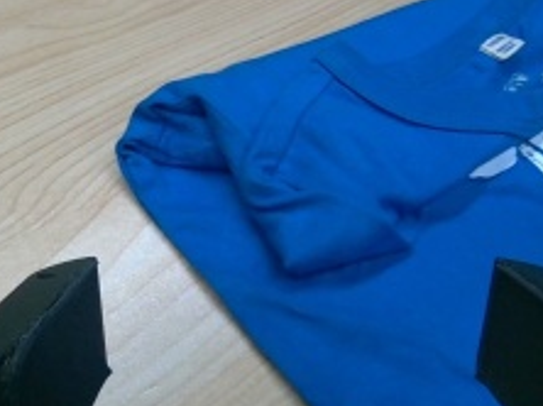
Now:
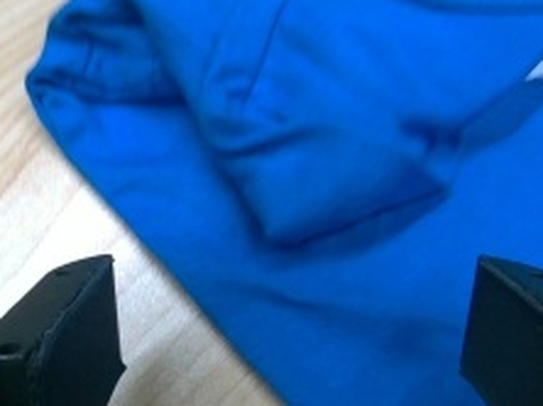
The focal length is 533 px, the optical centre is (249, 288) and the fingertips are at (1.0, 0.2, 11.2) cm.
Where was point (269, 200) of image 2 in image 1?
[287, 242]
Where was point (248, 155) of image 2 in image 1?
[273, 211]
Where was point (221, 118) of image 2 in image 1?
[255, 184]
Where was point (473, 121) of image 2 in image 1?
[431, 202]
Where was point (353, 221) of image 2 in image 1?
[344, 263]
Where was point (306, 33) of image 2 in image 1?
[319, 133]
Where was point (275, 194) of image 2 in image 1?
[291, 238]
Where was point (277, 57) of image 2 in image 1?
[298, 147]
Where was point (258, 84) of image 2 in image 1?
[282, 163]
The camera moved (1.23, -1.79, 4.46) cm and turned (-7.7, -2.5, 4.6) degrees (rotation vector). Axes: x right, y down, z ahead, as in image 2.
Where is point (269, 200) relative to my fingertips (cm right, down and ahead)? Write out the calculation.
Match in image 1: (287, 242)
Lens distortion: small
Without the rotation = (287, 242) rotated by (7.7, 2.5, -4.6) degrees = (305, 164)
Parallax in x = 305 − 269 = 36 px
Pixels from centre = 305 − 249 = 56 px
Depth = (focal length × move right − pixels from centre × move ahead) / parallax = (533 × 1.23 − 56 × 4.46) / 36 = (655.59 − 249.76) / 36 = 405.83 / 36 = 11.3 cm
Right of the camera = (x − centre x) × depth / focal length = (269 − 249) × 11.3 / 533 = 0.4 cm
Down from the camera = (y − centre y) × depth / focal length = (200 − 288) × 11.3 / 533 = -1.9 cm
Offset = (right, down, depth) − fingertips = (0.4, -1.9, 11.3) − (1.0, 0.2, 11.2) = (-0.6, -2.1, 0.1) cm
Would closing now pinch that exact spot? no
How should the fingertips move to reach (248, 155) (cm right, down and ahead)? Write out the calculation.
Match in image 1: (273, 211)
Lens distortion: small
Without the rotation = (273, 211) rotated by (7.7, 2.5, -4.6) degrees = (288, 133)
Parallax in x = 288 − 248 = 40 px
Pixels from centre = 288 − 249 = 39 px
Depth = (focal length × move right − pixels from centre × move ahead) / parallax = (533 × 1.23 − 39 × 4.46) / 40 = (655.59 − 173.94) / 40 = 481.65 / 40 = 12.0 cm
Right of the camera = (x − centre x) × depth / focal length = (248 − 249) × 12.0 / 533 = 0.0 cm
Down from the camera = (y − centre y) × depth / focal length = (155 − 288) × 12.0 / 533 = -3.0 cm
Offset = (right, down, depth) − fingertips = (0.0, -3.0, 12.0) − (1.0, 0.2, 11.2) = (-1.0, -3.2, 0.8) cm
Would closing now pinch that exact spot? no
